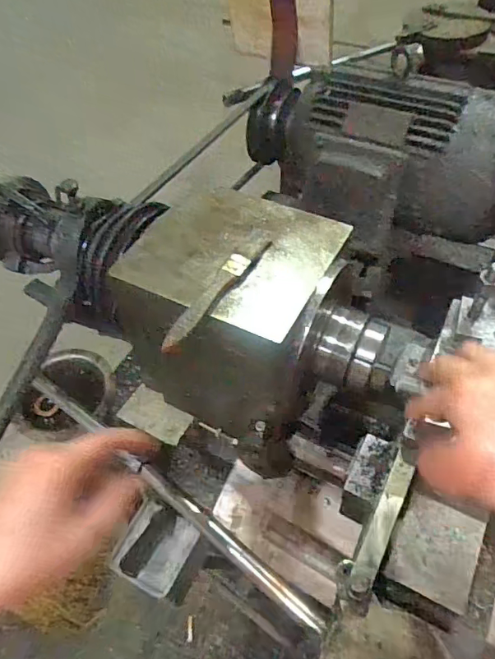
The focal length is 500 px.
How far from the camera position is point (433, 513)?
17.10 inches

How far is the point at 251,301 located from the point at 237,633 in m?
1.02

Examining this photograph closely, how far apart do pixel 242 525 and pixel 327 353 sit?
0.870ft

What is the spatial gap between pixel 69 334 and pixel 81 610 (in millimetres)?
781

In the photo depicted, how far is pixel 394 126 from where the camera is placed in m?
0.63

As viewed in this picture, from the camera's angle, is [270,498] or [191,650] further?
[191,650]

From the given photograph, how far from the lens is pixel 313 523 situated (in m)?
0.57

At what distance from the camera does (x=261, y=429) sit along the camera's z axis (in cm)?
49.1

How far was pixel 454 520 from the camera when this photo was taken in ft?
1.41

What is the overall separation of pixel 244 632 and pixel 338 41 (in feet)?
4.48

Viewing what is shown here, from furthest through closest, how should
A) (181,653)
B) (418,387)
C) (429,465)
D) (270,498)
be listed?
(181,653) → (270,498) → (418,387) → (429,465)

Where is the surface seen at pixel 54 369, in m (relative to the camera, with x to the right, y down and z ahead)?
(-0.244, 0.050, 0.633)

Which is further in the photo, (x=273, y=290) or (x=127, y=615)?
(x=127, y=615)

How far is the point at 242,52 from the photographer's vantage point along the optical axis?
966 mm

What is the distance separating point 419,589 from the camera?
39.8cm

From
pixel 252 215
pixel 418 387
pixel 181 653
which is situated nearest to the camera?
pixel 418 387

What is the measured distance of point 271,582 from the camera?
0.40 metres

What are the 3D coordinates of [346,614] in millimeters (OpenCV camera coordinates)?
(76, 217, 383)

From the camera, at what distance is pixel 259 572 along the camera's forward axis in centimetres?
41.0

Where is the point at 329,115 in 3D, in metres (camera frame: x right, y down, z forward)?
(0.109, -0.285, 0.667)

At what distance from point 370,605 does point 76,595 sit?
1016 mm

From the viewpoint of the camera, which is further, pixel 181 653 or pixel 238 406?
pixel 181 653

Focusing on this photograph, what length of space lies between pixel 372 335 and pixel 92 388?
1.271 feet
